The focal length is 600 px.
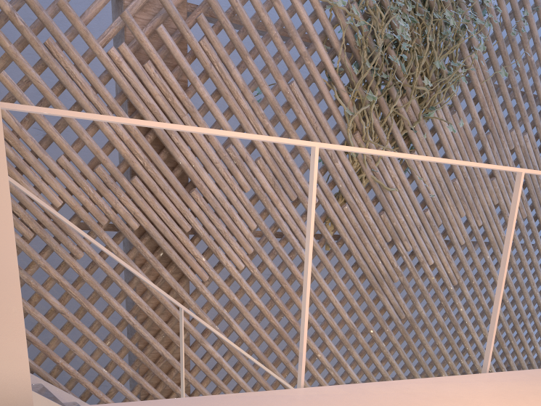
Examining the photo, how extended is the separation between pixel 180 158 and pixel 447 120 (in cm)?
149

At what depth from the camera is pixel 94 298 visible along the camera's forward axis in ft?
8.11

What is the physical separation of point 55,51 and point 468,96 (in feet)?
6.64

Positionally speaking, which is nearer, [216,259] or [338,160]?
[338,160]

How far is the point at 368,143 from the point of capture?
3122 millimetres

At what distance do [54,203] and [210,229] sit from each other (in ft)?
2.07

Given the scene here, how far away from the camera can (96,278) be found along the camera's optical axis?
396 cm

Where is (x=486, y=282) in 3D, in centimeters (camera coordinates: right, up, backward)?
(128, -43, -366)

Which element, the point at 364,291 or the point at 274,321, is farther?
the point at 364,291

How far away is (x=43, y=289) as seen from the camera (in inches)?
91.3

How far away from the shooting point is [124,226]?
8.18 ft

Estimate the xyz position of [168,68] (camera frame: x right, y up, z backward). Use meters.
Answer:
(-0.39, 0.46, -2.72)

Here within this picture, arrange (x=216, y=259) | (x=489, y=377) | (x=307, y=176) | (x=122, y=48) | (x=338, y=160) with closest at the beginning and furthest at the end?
1. (x=489, y=377)
2. (x=122, y=48)
3. (x=338, y=160)
4. (x=216, y=259)
5. (x=307, y=176)

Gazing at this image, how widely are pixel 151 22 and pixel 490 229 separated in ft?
6.84

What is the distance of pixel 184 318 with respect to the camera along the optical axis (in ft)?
8.59

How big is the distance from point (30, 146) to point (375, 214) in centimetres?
159

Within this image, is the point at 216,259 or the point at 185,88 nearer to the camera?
the point at 185,88

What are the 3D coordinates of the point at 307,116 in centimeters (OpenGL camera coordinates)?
(16, 34, -296)

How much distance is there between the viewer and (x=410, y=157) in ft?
4.65

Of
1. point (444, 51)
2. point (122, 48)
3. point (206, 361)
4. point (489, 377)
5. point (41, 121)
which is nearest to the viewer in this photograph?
point (489, 377)

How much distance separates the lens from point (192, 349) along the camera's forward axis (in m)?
2.70

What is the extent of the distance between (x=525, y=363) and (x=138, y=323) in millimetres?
2727

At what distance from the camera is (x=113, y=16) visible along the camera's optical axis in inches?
107
